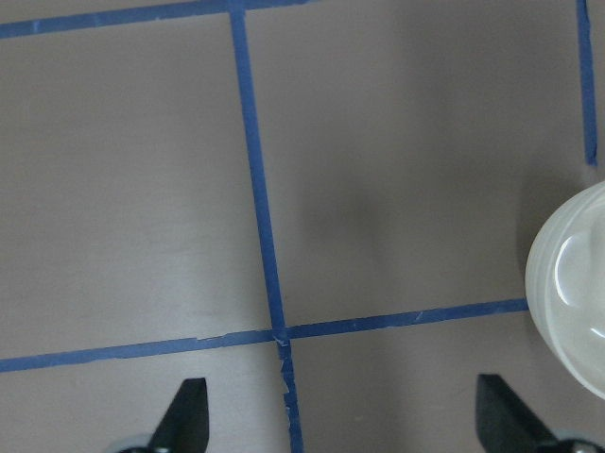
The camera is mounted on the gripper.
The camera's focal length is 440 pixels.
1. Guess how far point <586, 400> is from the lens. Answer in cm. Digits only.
33.7
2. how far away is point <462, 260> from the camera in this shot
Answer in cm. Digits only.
32.5
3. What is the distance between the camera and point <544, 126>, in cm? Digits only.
31.7
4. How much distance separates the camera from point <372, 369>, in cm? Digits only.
33.2
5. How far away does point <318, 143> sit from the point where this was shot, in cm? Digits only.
31.6
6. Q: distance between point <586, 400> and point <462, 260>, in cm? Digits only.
14.9
